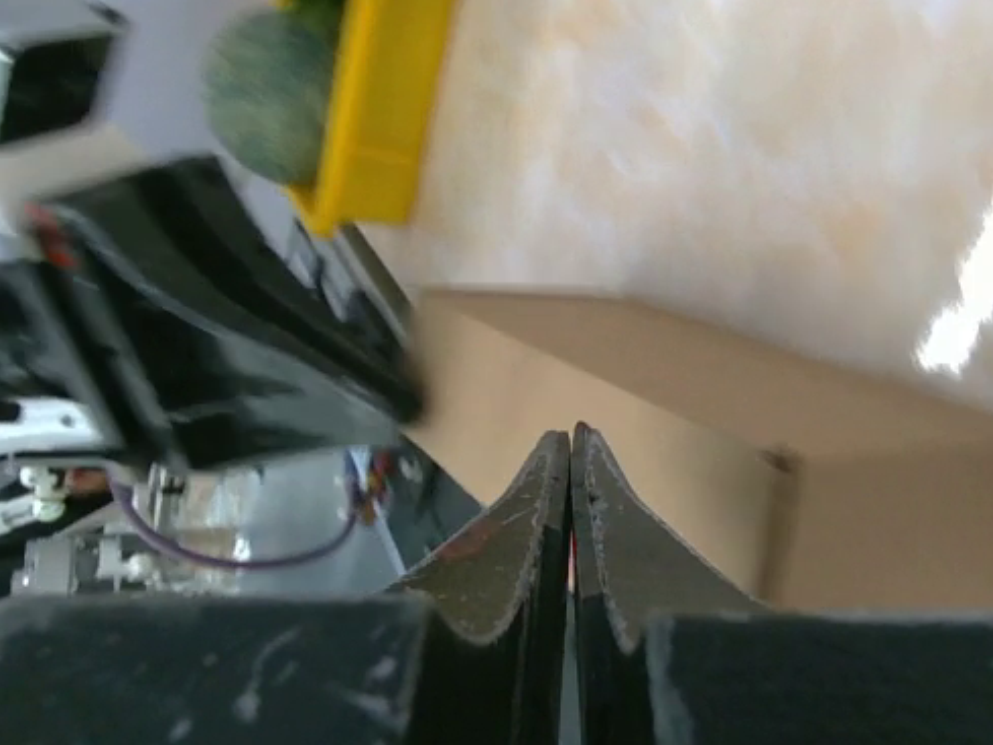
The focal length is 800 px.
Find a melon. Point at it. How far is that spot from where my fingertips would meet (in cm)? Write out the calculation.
Where the fingertips would meet: pixel (572, 445), depth: about 14.9 cm
Melon: pixel (271, 61), depth: about 48.6 cm
Forward = object depth - fingertip depth = 48.6 - 14.9 = 33.7 cm
Right of the fingertips: about -19.4 cm
Down from the fingertips: about -19.0 cm
Total distance = sqrt(forward^2 + right^2 + down^2) = sqrt(33.7^2 + (-19.4)^2 + (-19.0)^2) = 43.3 cm
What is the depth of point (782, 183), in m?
0.266
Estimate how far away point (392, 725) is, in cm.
3.0
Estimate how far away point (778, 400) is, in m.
0.188
